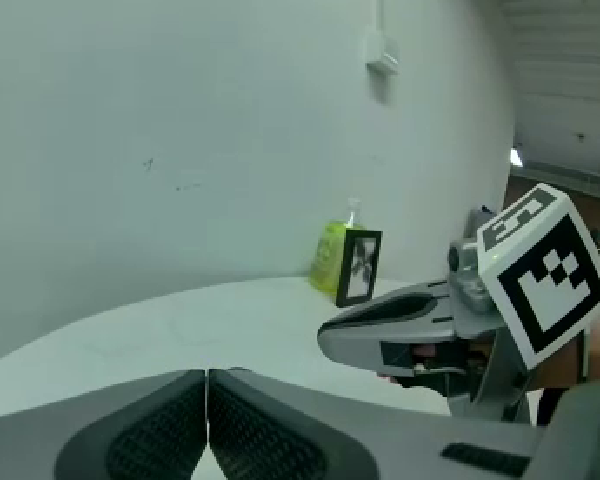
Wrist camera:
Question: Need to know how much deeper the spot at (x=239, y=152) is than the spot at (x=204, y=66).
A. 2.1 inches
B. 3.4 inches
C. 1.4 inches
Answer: B. 3.4 inches

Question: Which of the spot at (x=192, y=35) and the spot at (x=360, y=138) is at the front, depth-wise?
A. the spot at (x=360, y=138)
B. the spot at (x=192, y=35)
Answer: B. the spot at (x=192, y=35)

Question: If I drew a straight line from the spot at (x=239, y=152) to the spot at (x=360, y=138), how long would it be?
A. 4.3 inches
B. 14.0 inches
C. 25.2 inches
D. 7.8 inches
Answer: B. 14.0 inches

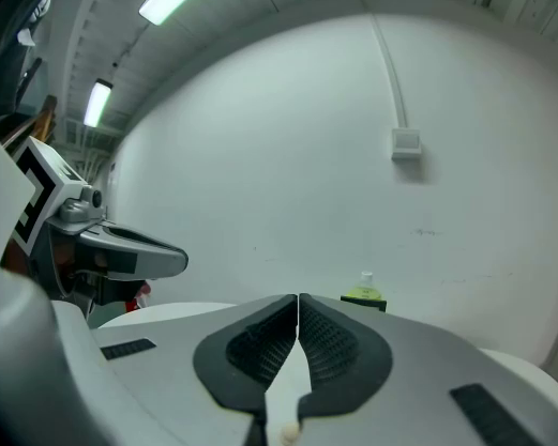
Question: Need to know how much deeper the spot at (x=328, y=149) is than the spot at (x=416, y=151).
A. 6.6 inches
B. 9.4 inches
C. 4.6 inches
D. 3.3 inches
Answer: A. 6.6 inches

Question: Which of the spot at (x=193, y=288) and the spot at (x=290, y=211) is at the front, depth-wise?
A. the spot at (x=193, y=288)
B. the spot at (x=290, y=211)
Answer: B. the spot at (x=290, y=211)

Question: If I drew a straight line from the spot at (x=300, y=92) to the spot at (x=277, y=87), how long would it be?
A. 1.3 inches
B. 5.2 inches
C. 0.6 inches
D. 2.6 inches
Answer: B. 5.2 inches

